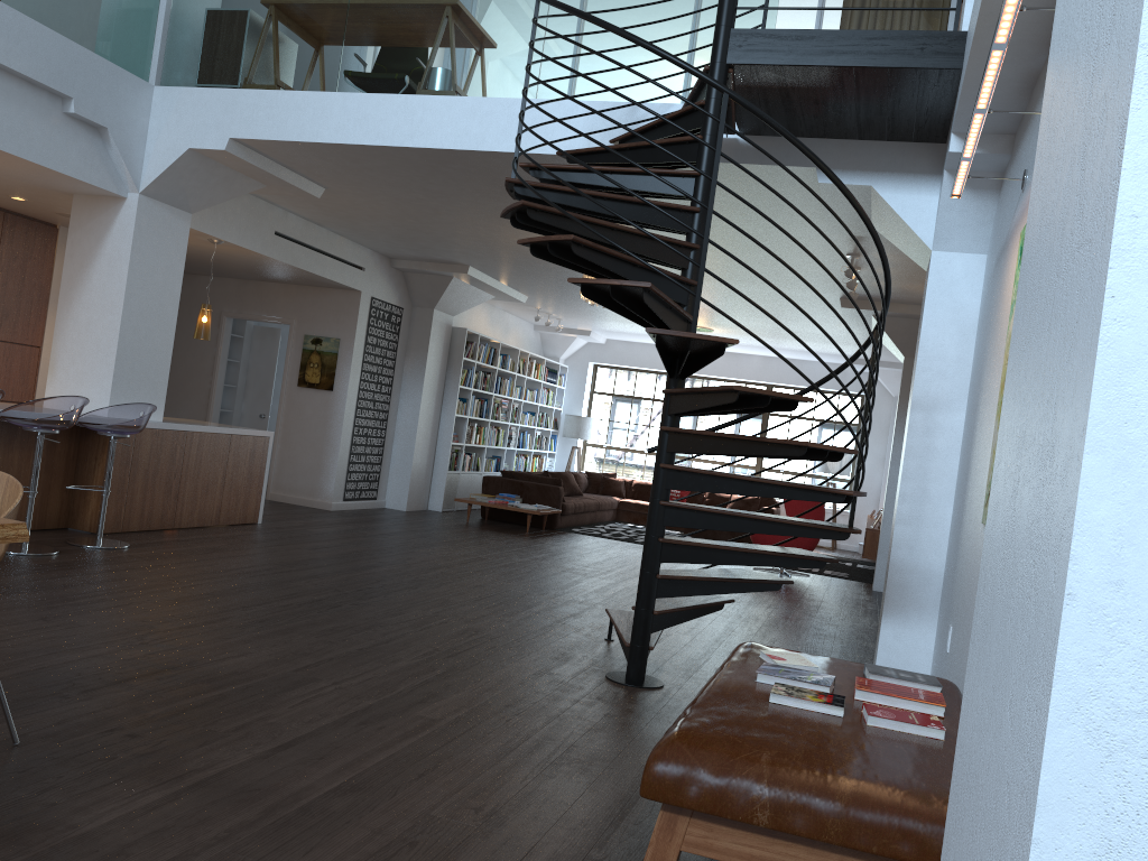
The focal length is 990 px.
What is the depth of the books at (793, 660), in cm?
370.4
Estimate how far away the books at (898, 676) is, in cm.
362.5
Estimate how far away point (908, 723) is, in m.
2.99
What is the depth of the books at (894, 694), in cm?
332.5
